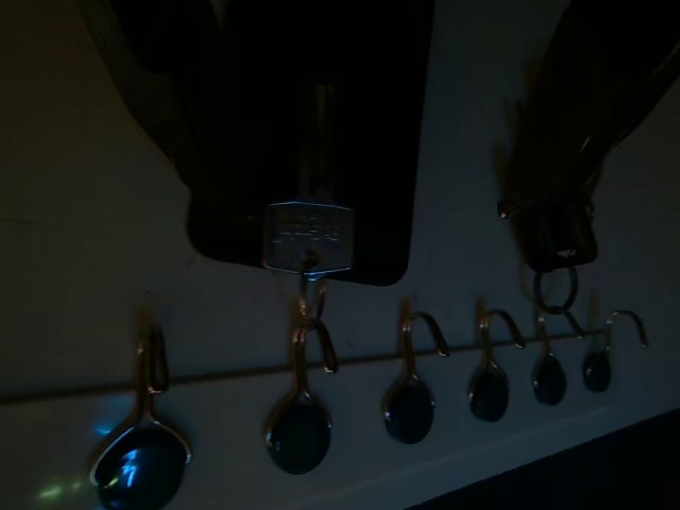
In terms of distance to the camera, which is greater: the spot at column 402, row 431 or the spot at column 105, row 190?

The spot at column 402, row 431.

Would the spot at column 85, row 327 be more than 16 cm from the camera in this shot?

No.

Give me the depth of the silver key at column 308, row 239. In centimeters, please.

11.5 cm.

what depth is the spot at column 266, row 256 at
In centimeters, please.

11.3 cm.

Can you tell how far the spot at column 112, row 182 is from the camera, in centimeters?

10.5 cm.

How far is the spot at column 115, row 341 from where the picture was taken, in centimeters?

10.3 cm.

